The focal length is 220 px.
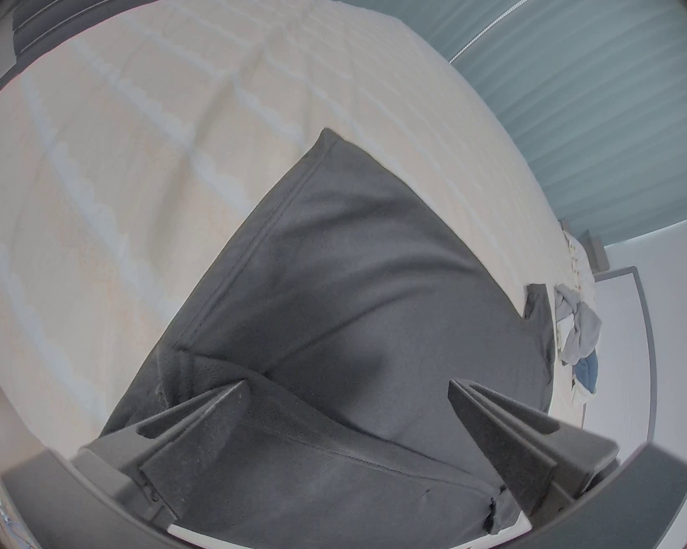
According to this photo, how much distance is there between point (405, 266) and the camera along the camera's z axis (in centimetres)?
17.6

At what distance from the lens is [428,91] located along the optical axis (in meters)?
0.360

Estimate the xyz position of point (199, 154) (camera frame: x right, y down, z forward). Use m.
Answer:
(-0.101, -0.085, 0.124)

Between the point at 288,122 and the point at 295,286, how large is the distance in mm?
149

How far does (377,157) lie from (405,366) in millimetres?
202

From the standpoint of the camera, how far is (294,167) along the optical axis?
15.7 centimetres

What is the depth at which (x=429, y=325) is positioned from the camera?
17.7 centimetres

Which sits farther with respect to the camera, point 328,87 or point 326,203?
point 328,87

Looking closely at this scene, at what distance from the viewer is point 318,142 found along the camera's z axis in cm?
17.2

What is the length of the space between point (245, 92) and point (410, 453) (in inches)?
13.25

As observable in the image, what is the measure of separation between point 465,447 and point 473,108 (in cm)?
86.5

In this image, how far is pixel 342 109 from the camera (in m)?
0.205

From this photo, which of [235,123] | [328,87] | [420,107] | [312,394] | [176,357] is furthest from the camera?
[420,107]

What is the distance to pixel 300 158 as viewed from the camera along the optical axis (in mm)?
164

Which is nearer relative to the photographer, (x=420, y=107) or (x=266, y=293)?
(x=266, y=293)

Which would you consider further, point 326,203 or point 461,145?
point 461,145

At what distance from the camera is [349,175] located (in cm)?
17.0

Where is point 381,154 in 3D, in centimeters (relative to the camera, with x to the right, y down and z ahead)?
(4.1, -13.0, 21.5)

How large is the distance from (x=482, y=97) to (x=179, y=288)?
1.593m

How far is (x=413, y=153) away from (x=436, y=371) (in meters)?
0.251

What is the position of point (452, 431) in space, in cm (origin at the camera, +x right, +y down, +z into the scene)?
(10.4, 14.9, 16.3)

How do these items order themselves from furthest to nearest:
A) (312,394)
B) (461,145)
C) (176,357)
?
1. (461,145)
2. (312,394)
3. (176,357)

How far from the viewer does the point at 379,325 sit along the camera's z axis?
0.498 feet
